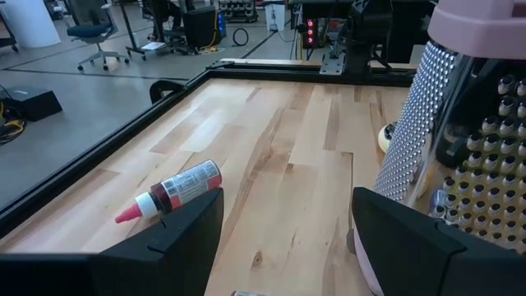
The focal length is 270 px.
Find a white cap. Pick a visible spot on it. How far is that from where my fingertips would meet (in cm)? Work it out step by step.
Where the fingertips would meet: at (290, 197), depth ≈ 11.0 cm
White cap: at (143, 200), depth ≈ 28.2 cm
Forward = object depth - fingertip depth = 28.2 - 11.0 = 17.2 cm
Right of the fingertips ≈ -14.0 cm
Down from the fingertips ≈ 3.4 cm
Total distance = sqrt(forward^2 + right^2 + down^2) = sqrt(17.2^2 + (-14.0)^2 + 3.4^2) = 22.4 cm
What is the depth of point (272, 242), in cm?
26.5
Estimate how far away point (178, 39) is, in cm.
441.9
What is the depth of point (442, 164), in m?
0.147
